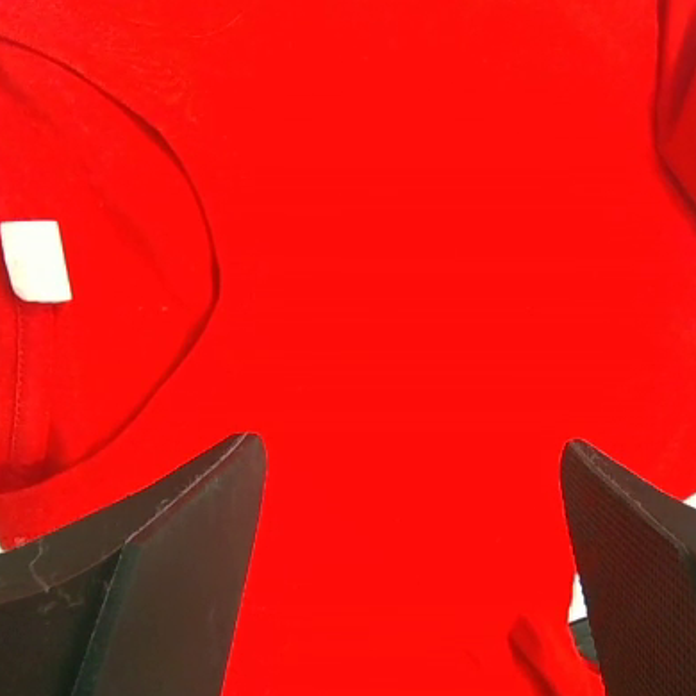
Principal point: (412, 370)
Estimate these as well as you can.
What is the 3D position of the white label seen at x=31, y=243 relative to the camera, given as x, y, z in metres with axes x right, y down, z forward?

(-0.121, -0.040, 0.220)

